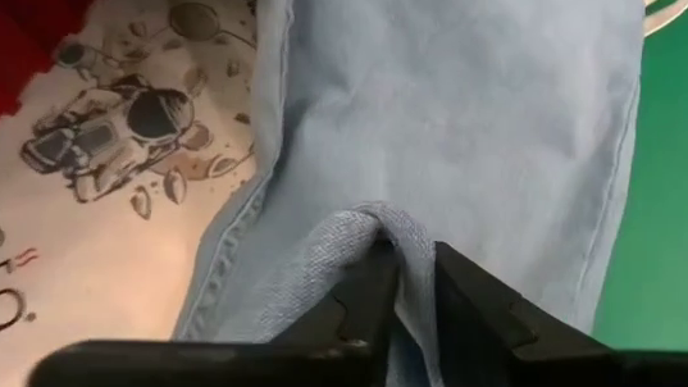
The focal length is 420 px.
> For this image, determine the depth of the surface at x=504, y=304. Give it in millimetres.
Roughly 69 millimetres.
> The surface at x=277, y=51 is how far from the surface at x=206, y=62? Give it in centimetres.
Roughly 8.8 centimetres in a straight line.
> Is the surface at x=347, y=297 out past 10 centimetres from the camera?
No
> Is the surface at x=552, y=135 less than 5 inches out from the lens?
No
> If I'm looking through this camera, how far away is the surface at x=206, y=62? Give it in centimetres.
The depth is 27.1 centimetres.
